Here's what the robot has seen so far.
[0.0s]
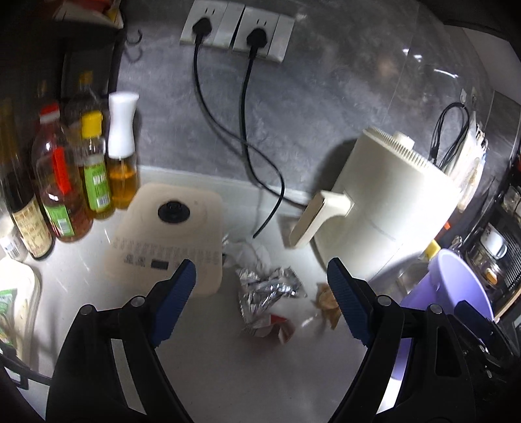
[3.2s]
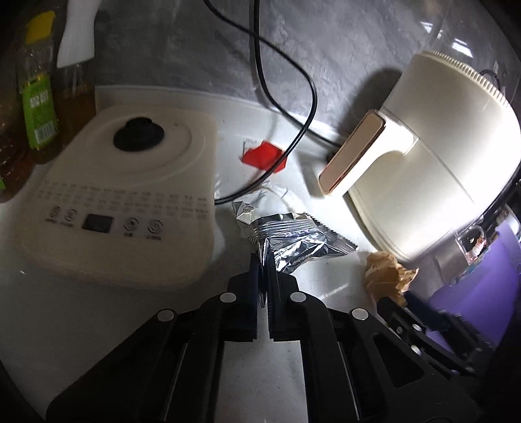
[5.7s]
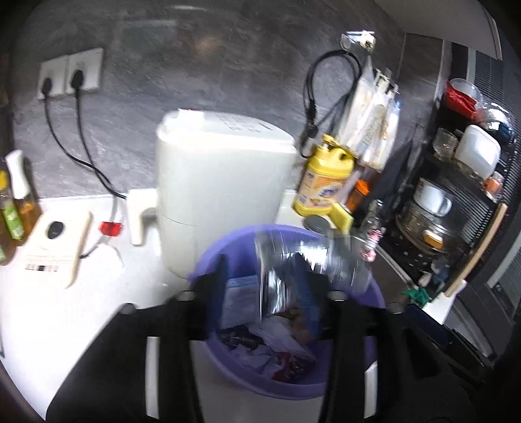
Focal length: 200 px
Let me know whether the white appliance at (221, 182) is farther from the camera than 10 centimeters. yes
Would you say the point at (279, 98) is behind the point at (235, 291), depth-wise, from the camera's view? yes
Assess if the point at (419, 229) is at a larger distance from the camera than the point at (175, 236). yes
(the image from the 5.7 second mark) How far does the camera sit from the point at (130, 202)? 27.9 centimeters
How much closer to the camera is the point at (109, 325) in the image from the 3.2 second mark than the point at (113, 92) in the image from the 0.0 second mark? 15.6 centimeters
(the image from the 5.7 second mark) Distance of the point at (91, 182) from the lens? 34.1 centimeters
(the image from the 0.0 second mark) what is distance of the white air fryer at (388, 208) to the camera 23.7 centimeters
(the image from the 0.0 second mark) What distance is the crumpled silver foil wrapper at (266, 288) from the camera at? 25.5 centimeters
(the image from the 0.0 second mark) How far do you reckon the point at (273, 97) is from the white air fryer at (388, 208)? 26.0 centimeters
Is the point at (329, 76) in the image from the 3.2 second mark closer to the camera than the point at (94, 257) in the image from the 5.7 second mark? yes
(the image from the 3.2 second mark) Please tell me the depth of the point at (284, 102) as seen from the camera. 26.4 centimeters
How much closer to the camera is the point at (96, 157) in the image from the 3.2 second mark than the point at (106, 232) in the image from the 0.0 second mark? 13.0 centimeters
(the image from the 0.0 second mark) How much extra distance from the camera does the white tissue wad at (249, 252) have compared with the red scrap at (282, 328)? 8.3 centimeters
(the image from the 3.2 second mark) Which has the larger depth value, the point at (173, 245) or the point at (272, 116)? the point at (272, 116)
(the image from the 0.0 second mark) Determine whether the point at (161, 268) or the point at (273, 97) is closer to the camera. the point at (161, 268)
